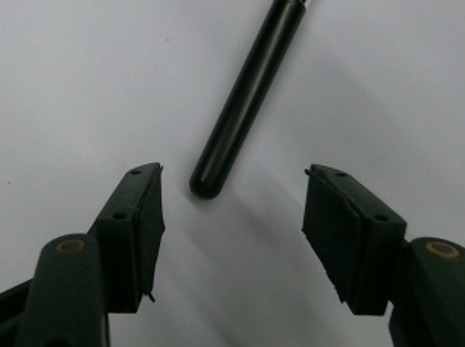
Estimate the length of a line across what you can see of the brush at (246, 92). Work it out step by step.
Actual size ≈ 1.1 cm
Endpoints: (234, 87), (263, 101)
Size in the image = √((263 - 234)² + (101 - 87)²) = 32 px
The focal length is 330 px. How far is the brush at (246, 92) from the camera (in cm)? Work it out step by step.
Depth = focal length × actual size / size in the image = 330 × 1.1 / 32 = 11.3 cm
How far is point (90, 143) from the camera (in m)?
0.13
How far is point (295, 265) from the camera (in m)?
0.12
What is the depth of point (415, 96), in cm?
12.0
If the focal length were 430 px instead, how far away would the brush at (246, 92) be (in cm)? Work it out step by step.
Depth = focal length × actual size / size in the image = 430 × 1.1 / 32 = 14.8 cm
